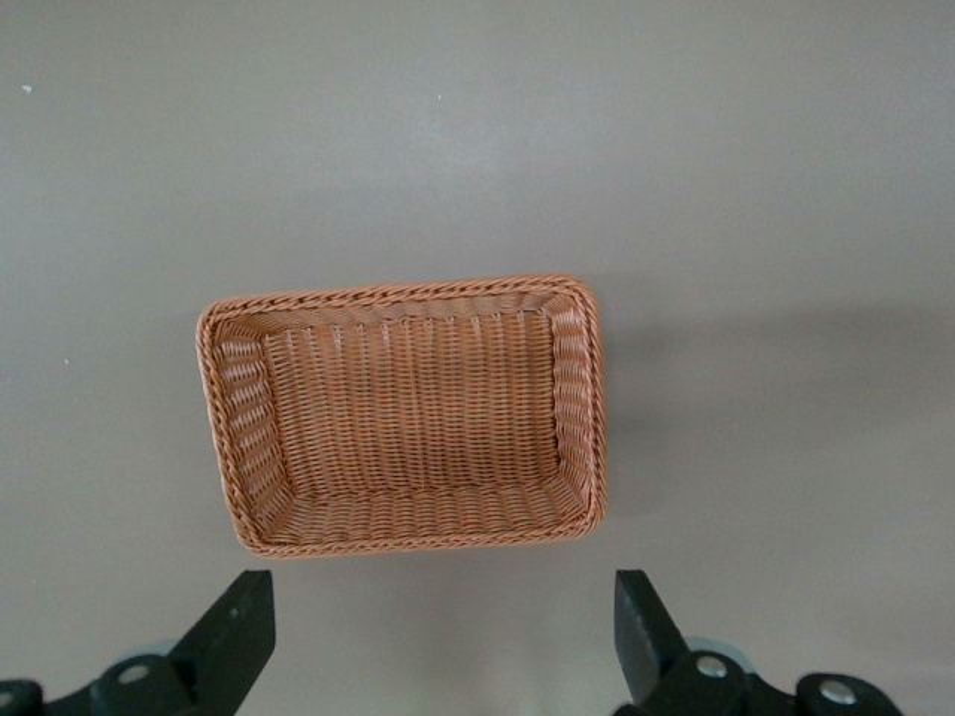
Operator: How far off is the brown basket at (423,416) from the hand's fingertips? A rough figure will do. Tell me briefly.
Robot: 40 cm.
